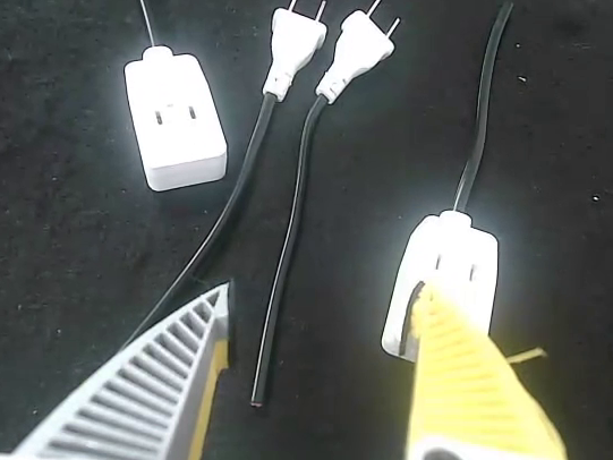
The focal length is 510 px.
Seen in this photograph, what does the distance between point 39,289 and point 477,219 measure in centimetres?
17.1

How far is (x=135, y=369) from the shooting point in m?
0.096

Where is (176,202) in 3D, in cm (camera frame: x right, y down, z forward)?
(-5.1, -1.1, 20.1)

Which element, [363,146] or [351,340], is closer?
[351,340]

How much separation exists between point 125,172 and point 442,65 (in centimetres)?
16.1

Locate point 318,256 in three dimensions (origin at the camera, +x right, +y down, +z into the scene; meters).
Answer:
(0.005, 0.010, 0.199)

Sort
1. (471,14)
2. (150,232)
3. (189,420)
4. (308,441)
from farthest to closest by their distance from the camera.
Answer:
(471,14), (150,232), (308,441), (189,420)

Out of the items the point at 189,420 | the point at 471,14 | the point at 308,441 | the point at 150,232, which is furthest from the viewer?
the point at 471,14

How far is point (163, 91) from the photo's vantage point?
0.180 meters

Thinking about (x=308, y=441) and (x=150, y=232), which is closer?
(x=308, y=441)

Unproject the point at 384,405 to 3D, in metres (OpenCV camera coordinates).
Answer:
(0.026, 0.059, 0.177)

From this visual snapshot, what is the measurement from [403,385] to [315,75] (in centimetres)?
13.5

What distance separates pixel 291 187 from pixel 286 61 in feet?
0.172

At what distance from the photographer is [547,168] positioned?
236 mm

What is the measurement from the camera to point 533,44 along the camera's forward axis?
0.901ft

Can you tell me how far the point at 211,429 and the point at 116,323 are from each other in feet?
0.160

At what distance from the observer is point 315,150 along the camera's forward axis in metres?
0.223

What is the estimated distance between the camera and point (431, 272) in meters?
0.176

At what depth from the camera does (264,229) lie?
200mm

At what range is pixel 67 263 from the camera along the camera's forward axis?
184mm

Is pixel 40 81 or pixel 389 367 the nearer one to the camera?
pixel 389 367

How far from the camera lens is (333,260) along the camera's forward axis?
0.199 m

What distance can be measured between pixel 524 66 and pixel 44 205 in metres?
0.233
